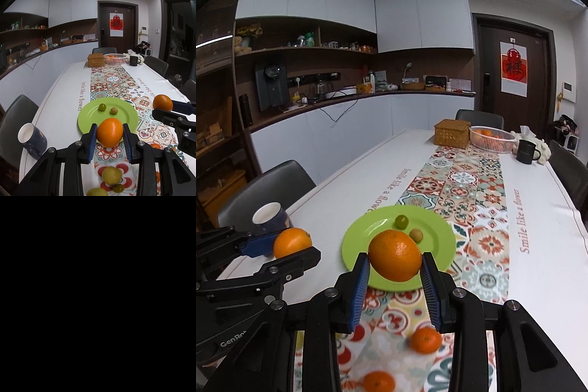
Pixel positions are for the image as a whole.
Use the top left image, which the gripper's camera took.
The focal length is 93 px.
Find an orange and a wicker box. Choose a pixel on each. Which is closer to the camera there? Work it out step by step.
Orange: pixel (110, 132), depth ~ 9.6 cm
Wicker box: pixel (96, 60), depth ~ 78.8 cm
Comparison: 9.6 < 78.8
Answer: orange
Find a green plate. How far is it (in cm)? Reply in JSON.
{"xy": [126, 117], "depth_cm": 33.9}
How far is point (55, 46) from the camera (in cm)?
141.7
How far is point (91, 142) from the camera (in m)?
0.084
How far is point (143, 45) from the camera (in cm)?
173.9
